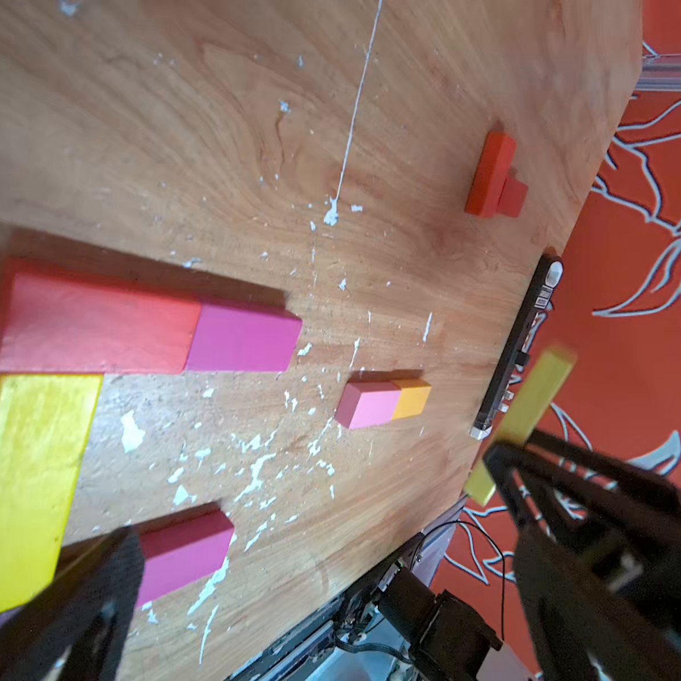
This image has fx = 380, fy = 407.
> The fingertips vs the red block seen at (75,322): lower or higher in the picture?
In the picture, the fingertips appear lower than the red block seen at (75,322).
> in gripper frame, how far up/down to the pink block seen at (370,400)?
You'd move 84mm down.
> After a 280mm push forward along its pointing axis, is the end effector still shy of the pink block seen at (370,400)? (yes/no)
no
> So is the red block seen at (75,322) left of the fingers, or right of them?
Looks like left.
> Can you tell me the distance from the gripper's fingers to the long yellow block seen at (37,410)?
I'd put it at 100mm.
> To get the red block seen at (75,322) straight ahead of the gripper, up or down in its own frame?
The gripper should go up.
